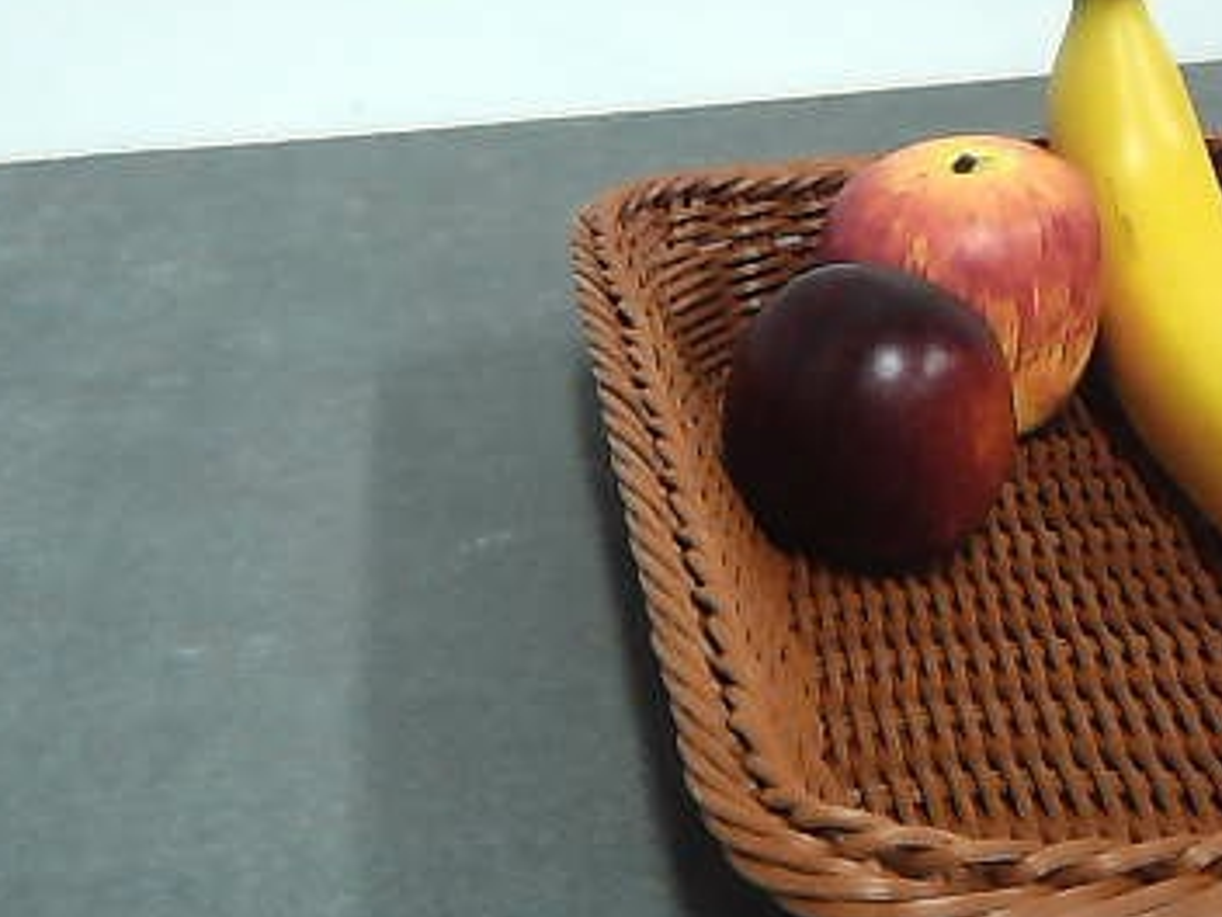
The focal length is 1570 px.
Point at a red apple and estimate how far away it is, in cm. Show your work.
Position in the image: (980, 251)
Edges: (885, 155), (1096, 341)
Apparent size = sqrt((1096 - 885)^2 + (341 - 155)^2) = 281 px
Real size: about 6.8 cm
Distance = focal length * real size / apparent size = 1570 * 6.8 / 281 = 38.0 cm
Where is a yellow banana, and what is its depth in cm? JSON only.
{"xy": [1220, 331], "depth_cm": 35.5}
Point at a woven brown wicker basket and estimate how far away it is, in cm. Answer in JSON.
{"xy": [1081, 804], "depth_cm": 29.1}
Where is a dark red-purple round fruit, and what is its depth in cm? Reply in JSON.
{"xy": [869, 411], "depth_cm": 32.8}
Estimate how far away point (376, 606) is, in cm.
38.1
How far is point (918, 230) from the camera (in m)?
0.369
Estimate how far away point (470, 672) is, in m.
0.356
